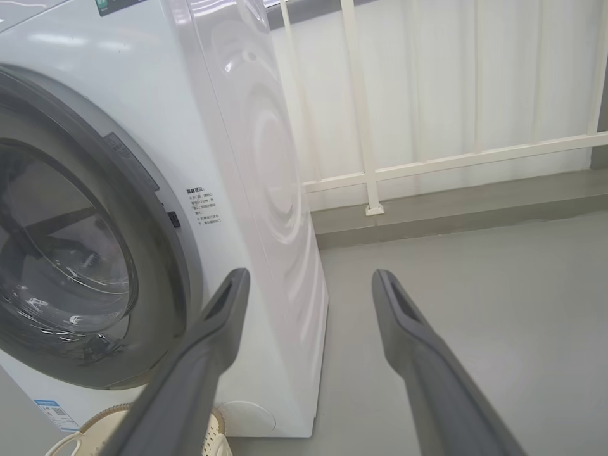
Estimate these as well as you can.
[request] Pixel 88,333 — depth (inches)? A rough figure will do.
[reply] 20
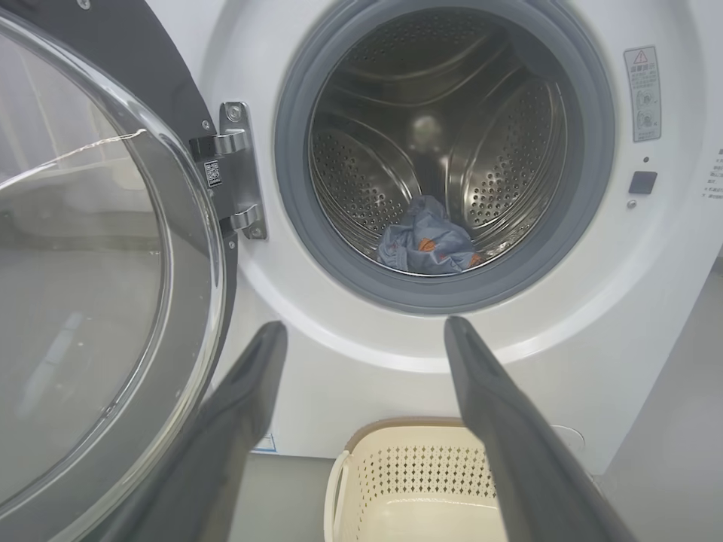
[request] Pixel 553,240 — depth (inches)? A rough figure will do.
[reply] 16
